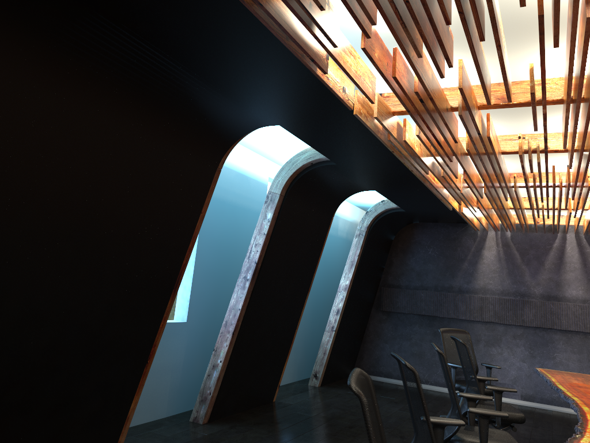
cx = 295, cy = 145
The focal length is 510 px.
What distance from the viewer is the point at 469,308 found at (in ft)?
30.7

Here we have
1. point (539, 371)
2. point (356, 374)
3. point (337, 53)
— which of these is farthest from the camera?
point (539, 371)

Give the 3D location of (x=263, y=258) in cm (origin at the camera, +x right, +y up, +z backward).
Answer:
(-39, -136, -609)

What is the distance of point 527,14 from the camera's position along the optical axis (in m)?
3.54

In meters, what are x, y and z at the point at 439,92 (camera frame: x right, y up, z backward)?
(1.05, 0.39, -3.68)

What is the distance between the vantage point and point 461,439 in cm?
392

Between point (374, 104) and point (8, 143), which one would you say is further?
point (374, 104)

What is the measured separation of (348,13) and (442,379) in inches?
313

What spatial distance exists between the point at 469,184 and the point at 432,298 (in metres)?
4.50

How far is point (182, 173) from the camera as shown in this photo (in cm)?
453

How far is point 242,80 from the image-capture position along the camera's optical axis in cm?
380

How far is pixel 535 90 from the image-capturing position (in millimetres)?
3675

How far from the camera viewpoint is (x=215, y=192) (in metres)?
6.95

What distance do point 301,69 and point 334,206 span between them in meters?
4.18

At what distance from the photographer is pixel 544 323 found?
877 cm

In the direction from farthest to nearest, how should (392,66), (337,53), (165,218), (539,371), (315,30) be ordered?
(539,371), (165,218), (392,66), (337,53), (315,30)

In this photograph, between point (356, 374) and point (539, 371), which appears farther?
point (539, 371)

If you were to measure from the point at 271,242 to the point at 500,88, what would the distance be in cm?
332

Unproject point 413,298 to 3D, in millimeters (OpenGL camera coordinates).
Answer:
(2316, -2972, -9834)

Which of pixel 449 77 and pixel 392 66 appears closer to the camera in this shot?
pixel 392 66

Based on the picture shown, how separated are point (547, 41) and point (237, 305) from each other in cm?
428

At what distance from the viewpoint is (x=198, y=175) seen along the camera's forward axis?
4.72 metres

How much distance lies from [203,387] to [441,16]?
505 cm
